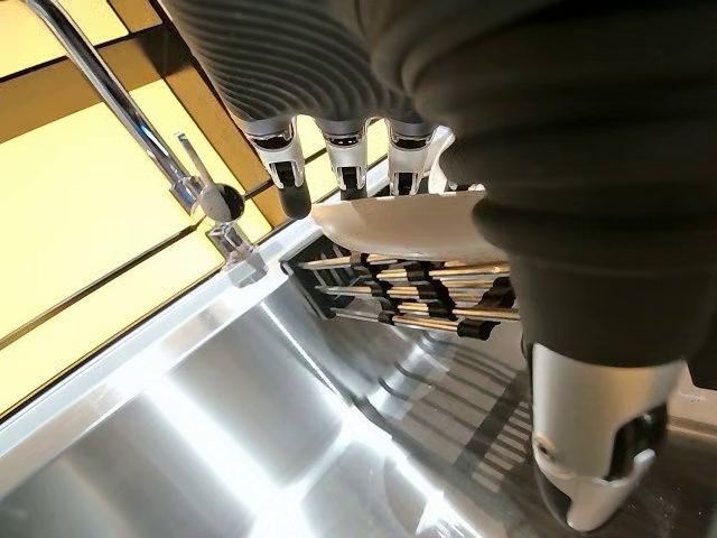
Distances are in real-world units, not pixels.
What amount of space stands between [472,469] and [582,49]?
366 millimetres

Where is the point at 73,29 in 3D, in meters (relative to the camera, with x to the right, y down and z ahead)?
(-0.277, -0.246, 0.327)

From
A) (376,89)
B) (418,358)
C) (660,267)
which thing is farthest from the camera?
(418,358)

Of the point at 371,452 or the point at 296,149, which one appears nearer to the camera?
the point at 296,149

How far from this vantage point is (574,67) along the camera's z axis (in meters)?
0.044

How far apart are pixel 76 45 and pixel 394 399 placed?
495mm

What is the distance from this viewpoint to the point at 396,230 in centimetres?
16.8

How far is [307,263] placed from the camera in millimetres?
370

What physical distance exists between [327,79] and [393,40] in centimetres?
3.0

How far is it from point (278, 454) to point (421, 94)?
0.417 metres

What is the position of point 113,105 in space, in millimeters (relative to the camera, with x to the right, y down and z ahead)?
(-248, -180, 345)

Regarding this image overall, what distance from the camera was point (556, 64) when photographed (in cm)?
4.5

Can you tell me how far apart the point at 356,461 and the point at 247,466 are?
0.394ft

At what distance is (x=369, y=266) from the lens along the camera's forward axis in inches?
10.29

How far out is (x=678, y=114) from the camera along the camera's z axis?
0.142 feet

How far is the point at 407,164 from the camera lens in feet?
0.522

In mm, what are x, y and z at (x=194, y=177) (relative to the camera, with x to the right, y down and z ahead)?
(-185, -121, 379)

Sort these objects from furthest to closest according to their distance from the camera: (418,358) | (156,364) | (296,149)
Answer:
(418,358) → (156,364) → (296,149)

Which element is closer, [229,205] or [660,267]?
[660,267]

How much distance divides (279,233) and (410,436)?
29.2 cm

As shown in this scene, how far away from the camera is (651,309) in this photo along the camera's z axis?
0.055m

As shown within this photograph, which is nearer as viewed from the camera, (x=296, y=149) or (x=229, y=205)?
(x=296, y=149)

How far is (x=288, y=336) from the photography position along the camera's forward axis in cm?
40.0
